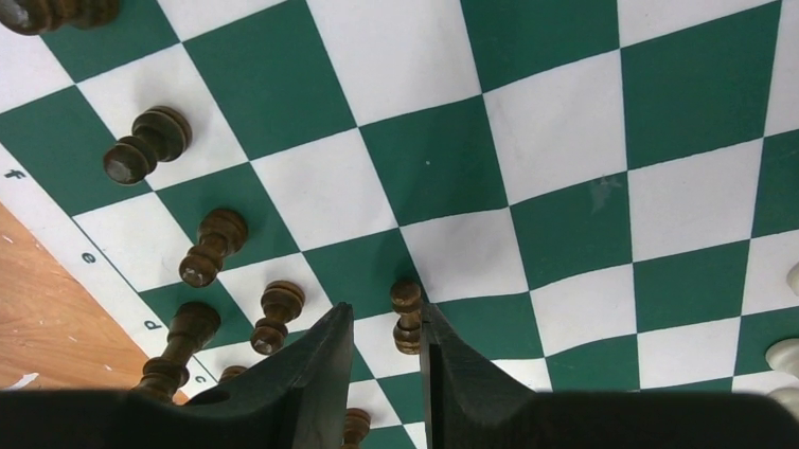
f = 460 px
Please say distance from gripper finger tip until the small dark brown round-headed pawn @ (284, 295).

0.04m

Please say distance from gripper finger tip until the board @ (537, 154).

0.07m

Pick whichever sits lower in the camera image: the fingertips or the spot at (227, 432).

the spot at (227, 432)

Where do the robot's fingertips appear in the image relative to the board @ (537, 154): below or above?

below

